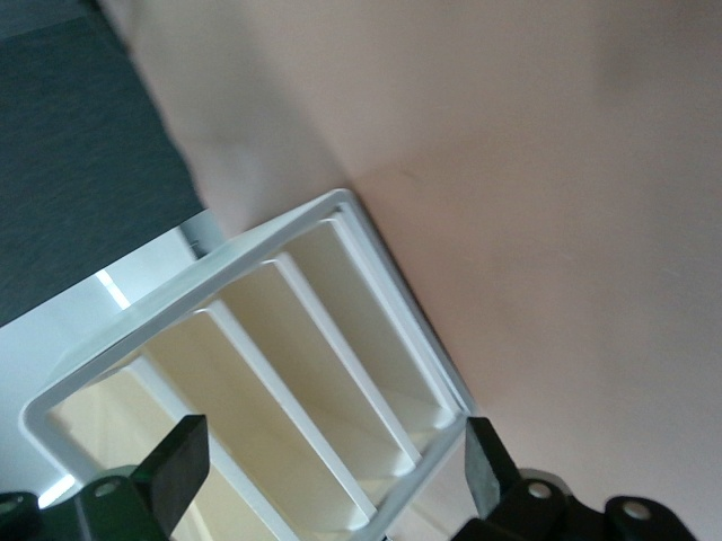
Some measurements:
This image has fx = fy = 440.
The camera's distance to the point at [221, 285] comes out to 13 inches.
The photo places the point at [337, 149] at a depth of 15 inches.
The z-distance from the camera to the point at [670, 437] is 11 inches.
The point at [342, 257] lies at roughly 17 inches from the camera.
The distance from the point at [670, 437] to the point at [574, 362] is 3 inches.
Looking through the camera, the point at [686, 357] is about 10 inches away.
Of the point at [574, 362] and the point at [693, 131], the camera is closer to the point at [693, 131].
